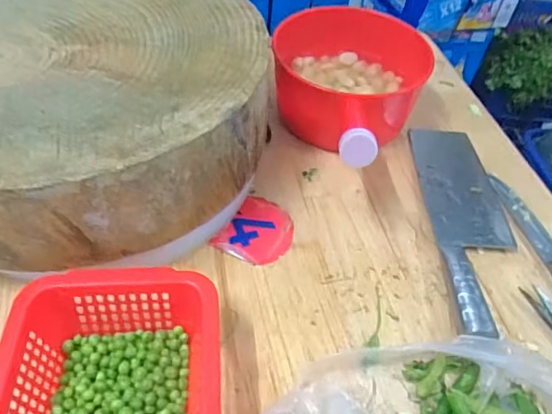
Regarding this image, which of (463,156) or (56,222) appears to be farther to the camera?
(463,156)

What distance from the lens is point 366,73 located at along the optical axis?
27.81 inches

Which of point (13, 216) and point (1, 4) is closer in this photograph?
point (13, 216)

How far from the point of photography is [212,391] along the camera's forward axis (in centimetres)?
35.6

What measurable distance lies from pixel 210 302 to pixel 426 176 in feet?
1.12

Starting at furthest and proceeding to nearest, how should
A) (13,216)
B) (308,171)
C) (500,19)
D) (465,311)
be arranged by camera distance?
(500,19)
(308,171)
(465,311)
(13,216)

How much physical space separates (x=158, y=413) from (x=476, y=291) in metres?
0.32

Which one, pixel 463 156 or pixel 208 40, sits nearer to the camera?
pixel 208 40

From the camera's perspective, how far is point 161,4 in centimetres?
57.4

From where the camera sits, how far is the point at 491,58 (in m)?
1.51

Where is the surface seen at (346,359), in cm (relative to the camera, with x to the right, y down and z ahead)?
(6.5, 14.0, 45.4)

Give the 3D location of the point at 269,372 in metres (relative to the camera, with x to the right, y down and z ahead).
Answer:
(-0.006, 0.149, 0.445)

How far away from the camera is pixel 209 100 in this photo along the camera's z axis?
1.478ft

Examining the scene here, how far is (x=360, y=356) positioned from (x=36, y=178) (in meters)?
0.32

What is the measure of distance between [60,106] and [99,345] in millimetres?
215

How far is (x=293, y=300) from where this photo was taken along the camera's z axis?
1.626ft

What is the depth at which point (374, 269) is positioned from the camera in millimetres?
525

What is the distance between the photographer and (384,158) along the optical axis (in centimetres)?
64.2

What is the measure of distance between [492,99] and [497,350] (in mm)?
1329

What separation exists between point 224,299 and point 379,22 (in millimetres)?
437

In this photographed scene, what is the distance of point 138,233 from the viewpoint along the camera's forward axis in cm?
44.6

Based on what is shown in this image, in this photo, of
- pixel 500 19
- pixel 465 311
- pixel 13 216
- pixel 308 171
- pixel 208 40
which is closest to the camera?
pixel 13 216

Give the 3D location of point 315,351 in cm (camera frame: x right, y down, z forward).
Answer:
(3.6, 13.4, 45.9)
